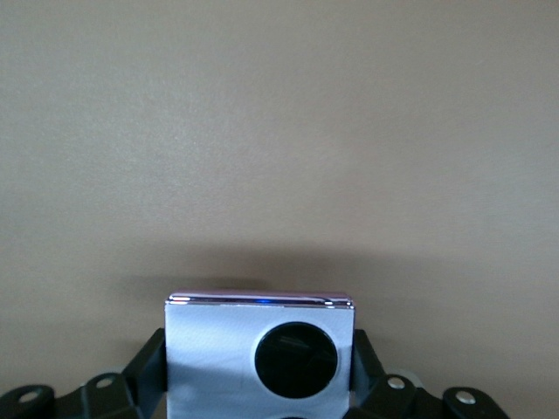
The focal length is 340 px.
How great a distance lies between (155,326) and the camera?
17.2 centimetres

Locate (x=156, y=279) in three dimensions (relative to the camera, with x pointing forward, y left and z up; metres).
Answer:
(0.171, 0.064, -0.034)

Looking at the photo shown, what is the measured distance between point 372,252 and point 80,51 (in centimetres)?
17.8

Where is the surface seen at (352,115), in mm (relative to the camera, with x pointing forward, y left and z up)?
(177, -37, 51)

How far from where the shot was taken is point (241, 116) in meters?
0.172

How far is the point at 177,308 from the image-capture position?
126 mm

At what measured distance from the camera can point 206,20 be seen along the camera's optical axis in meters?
0.169

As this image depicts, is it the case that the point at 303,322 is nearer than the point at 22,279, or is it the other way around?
the point at 303,322

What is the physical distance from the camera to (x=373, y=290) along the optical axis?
18.1 cm

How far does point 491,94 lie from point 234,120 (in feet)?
0.461

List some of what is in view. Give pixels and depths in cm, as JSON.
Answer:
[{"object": "pale lavender-white phone", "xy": [259, 354], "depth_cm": 12.6}]

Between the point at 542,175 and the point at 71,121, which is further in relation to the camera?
the point at 542,175

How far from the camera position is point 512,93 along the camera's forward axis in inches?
7.28

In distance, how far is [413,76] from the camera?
17.9 centimetres

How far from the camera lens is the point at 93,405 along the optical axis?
3.80 inches

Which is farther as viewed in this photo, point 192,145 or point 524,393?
point 524,393

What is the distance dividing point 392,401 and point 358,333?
0.152 ft

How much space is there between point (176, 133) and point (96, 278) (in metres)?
0.083
